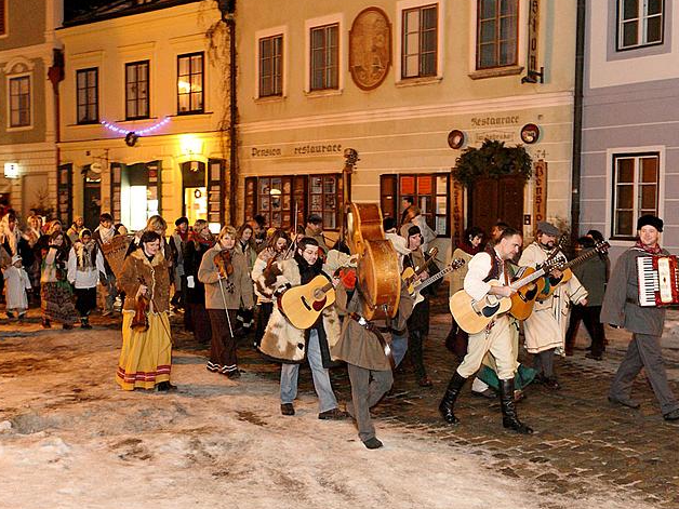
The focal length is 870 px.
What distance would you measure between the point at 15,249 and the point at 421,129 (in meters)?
8.45

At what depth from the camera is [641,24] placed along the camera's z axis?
15.0 meters

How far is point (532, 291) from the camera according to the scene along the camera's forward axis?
7.82 metres

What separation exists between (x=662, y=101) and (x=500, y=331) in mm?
9081

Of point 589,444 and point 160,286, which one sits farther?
point 160,286

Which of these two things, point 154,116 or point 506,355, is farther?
point 154,116

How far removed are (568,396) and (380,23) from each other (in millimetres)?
11951

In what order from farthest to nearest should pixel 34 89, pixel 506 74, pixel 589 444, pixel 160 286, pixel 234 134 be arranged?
pixel 34 89, pixel 234 134, pixel 506 74, pixel 160 286, pixel 589 444

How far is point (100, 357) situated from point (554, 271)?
5.63 meters

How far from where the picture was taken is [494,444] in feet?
22.7

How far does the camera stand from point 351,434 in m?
7.13

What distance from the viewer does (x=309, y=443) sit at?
22.6 ft

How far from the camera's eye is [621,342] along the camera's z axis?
12037 mm

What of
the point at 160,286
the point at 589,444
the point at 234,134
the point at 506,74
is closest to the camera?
the point at 589,444

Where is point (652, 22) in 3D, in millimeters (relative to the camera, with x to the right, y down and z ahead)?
(5359, -3981, 14939)

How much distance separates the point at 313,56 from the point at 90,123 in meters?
8.84

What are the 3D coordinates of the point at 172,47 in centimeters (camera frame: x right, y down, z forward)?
(-451, -560, 2327)

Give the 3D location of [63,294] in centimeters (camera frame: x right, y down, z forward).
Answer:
(-419, 61, 1306)

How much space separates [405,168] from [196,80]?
736 centimetres

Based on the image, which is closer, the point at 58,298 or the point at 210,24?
the point at 58,298

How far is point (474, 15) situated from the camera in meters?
17.1

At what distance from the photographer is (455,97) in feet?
57.6

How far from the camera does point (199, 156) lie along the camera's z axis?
22.7 meters
